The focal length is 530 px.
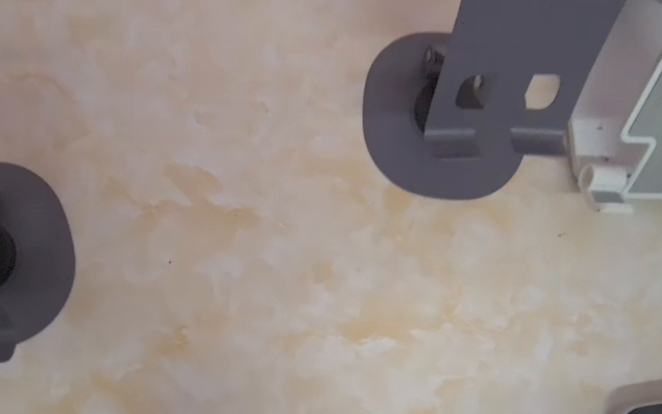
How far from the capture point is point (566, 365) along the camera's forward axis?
0.253m

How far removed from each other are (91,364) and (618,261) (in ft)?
0.834

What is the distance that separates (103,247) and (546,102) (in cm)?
19.8

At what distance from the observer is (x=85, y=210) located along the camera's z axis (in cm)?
24.2

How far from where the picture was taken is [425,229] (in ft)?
0.862

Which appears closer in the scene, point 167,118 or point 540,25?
point 540,25

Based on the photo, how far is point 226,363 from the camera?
0.231 meters

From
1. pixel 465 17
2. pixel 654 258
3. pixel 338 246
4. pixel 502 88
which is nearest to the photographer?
pixel 465 17

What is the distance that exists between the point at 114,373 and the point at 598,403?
0.223m

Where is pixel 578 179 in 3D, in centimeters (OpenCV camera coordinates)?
(12.0, -1.0, 27.8)

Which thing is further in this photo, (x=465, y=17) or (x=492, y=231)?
(x=492, y=231)

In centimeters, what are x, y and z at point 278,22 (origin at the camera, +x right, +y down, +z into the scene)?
(-2.9, -8.6, 28.5)

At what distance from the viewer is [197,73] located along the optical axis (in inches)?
10.66

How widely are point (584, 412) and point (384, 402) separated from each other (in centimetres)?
9.4

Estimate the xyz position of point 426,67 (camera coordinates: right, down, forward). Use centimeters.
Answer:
(4.5, -6.3, 28.3)

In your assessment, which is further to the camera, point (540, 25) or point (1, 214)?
point (1, 214)

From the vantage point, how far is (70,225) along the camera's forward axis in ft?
0.784

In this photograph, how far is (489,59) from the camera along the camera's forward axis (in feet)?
0.686

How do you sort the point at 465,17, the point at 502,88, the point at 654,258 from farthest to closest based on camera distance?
the point at 654,258 → the point at 502,88 → the point at 465,17

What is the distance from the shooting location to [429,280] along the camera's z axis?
25.6 cm

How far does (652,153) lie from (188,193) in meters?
0.209

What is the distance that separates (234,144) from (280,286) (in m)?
0.069

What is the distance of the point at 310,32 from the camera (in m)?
0.285
